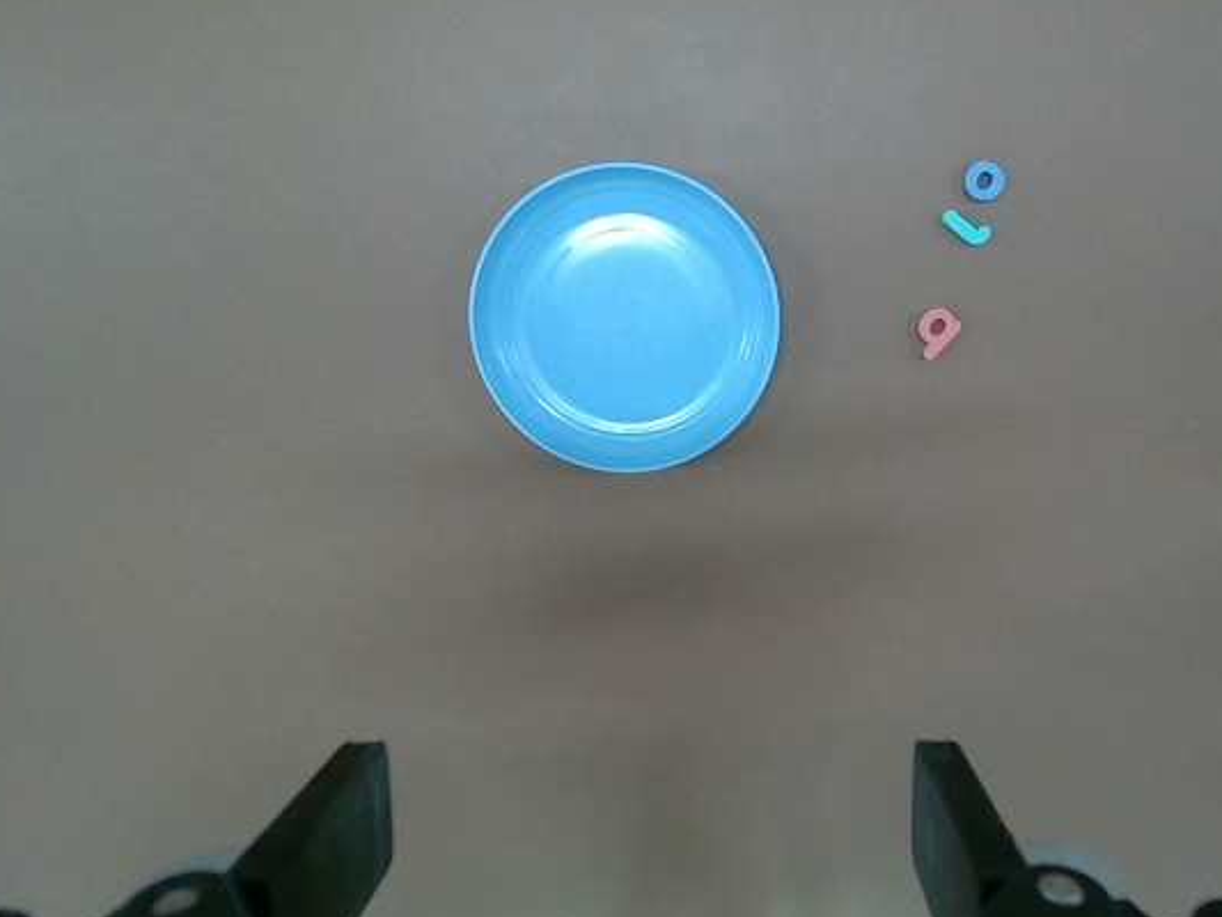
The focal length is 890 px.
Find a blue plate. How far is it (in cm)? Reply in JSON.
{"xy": [624, 301], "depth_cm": 58.4}
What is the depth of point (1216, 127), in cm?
57.3
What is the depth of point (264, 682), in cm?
63.8
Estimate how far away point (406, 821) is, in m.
0.663
